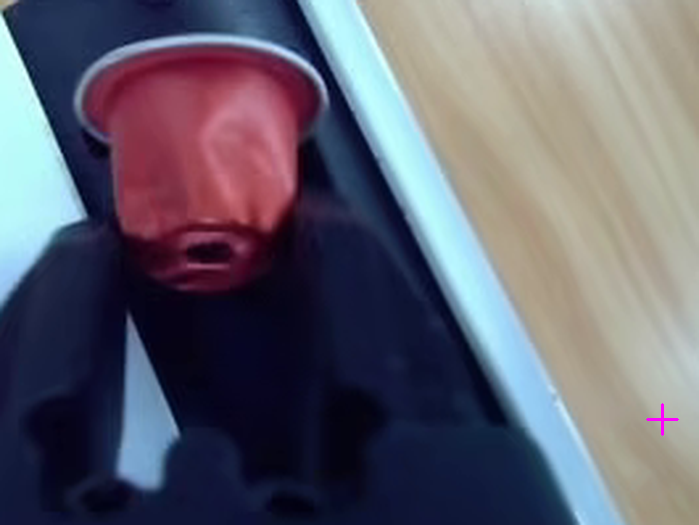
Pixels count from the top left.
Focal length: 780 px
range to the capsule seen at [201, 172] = 102 millimeters.
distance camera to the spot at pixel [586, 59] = 431 millimeters.
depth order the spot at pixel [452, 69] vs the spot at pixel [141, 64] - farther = The spot at pixel [452, 69].
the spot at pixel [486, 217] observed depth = 392 millimeters.
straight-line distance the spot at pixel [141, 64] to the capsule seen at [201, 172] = 19 millimeters.
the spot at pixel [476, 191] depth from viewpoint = 393 millimeters.
